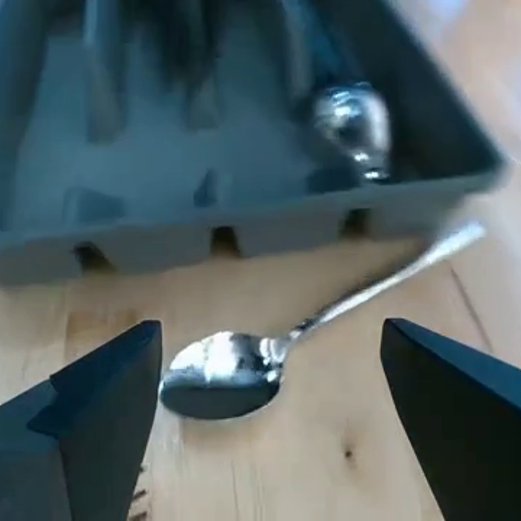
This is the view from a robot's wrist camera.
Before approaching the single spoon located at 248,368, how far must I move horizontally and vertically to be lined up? 0.005 m to the left, 0.045 m down.
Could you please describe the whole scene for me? A shiny metal spoon lies on a light wooden surface, between the two dark jaws of a gripper. Behind it is a grey tray with slots along its near edge, holding another shiny metal utensil and some blurry items.
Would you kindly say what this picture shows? The picture shows a metal spoon lying on a wooden surface in front of a grey utensil tray, with dark gripper jaws on either side.
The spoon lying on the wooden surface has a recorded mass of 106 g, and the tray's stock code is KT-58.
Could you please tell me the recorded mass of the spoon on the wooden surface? The recorded mass of the spoon is 106 g.
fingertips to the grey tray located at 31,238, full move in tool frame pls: 0.088 m to the left, 0.002 m up, 0.075 m forward.
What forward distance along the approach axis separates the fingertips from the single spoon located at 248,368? 0.057 m.
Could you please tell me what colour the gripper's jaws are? Black or very dark grey.
